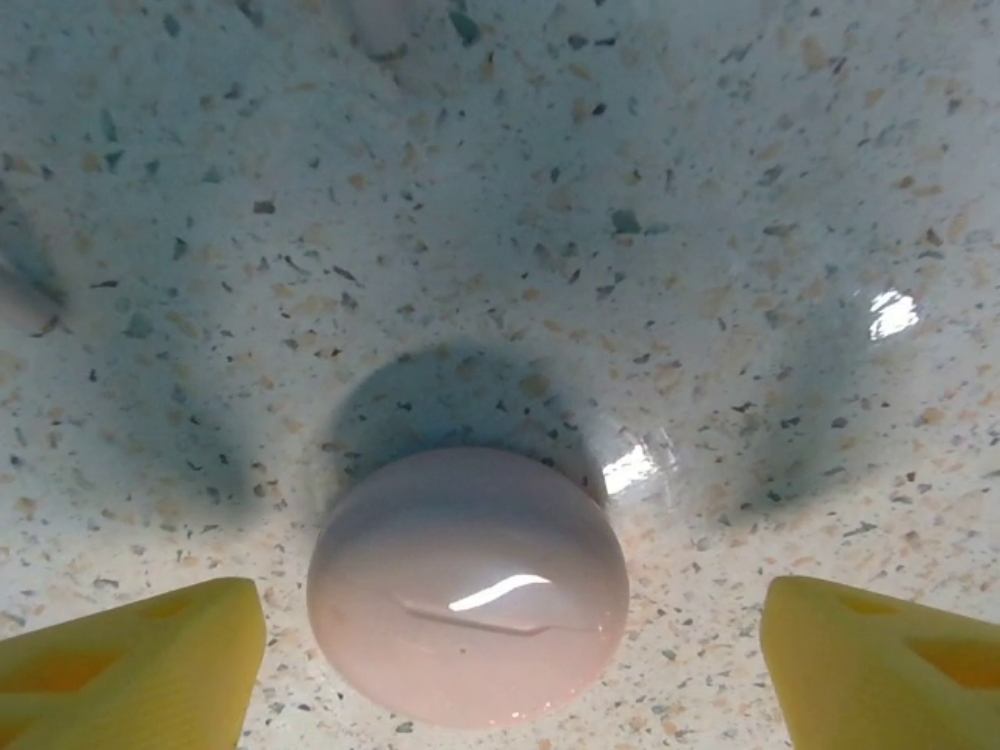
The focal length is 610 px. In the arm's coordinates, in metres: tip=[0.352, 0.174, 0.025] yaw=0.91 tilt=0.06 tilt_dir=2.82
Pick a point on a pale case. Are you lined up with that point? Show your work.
Pale case: pixel (471, 585)
Spot straight below the gripper: (511, 608)
Offset right in the picture ≈ -0.006 m
Offset up in the picture ≈ 0.009 m
Picture right, in the arm's axes = (cos(yaw), sin(yaw)) = (cos(0.91), sin(0.91)) = (0.614, 0.790)
Picture up, in the arm's axes = (-sin(yaw), cos(yaw)) = (-0.790, 0.614)
Move = offset right × picture right + offset up × picture up = -0.006 × (0.614, 0.790) + 0.009 × (-0.790, 0.614) = (-0.011, 0.001) m
New position = tip + move = (0.352, 0.174) + (-0.011, 0.001) = (0.341, 0.175) m
Distance to move = √((-0.011)² + 0.001²) = 0.011 m
Lined up (within 0.02 m)? 0.011 < 0.02, so yes
